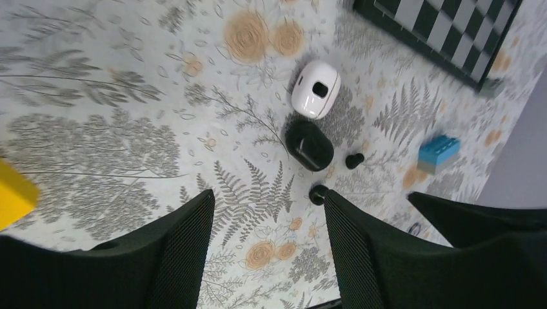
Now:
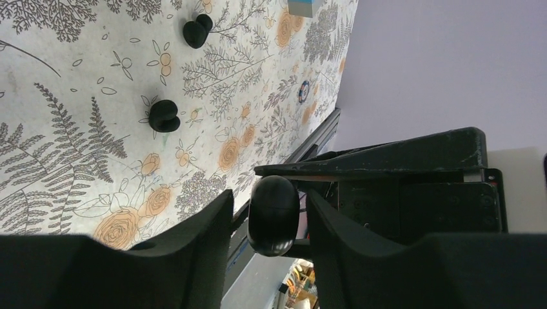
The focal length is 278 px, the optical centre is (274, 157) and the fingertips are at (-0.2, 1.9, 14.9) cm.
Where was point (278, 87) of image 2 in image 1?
[392, 217]
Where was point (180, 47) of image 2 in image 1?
[341, 166]
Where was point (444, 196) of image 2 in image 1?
out of view
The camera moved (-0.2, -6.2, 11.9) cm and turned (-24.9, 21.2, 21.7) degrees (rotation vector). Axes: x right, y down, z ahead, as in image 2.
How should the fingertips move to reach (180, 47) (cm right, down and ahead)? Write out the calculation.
In image 1: (341, 166)
Lens distortion: small
Corrected for the turn = (341, 166) rotated by (24.9, -21.2, -21.7) degrees = (213, 33)
Disparity in x = 213 - 180 = 33 px
Pixels from centre = 213 - 274 = -61 px
Depth = (focal length * move right - pixels from centre * move ahead) / disparity = (278 * (-0.2) - (-61) * 11.9) / 33 = (-55.6 - (-725.9)) / 33 = 670.3 / 33 = 20.3 cm
Right of the camera: about -7.0 cm
Down from the camera: about -8.1 cm
From the fingertips = (right, down, depth) - fingertips = (-7.0, -8.1, 20.3) - (-0.2, 1.9, 14.9) = (-6.8, -10.0, 5.4) cm
Would the fingertips close on that exact spot? no
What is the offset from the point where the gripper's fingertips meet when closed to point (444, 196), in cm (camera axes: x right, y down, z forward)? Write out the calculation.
In image 1: out of view, so can't triangulate
Depth: about 15.6 cm
Right of the camera = (x - centre x) * depth / focal length = (444 - 274) * 15.6 / 278 = 9.5 cm
Down from the camera = (y - centre y) * depth / focal length = (196 - 157) * 15.6 / 278 = 2.2 cm
From the fingertips = (right, down, depth) - fingertips = (9.5, 2.2, 15.6) - (-0.2, 1.9, 14.9) = (9.7, 0.3, 0.7) cm
Would the fingertips close on that exact spot? no
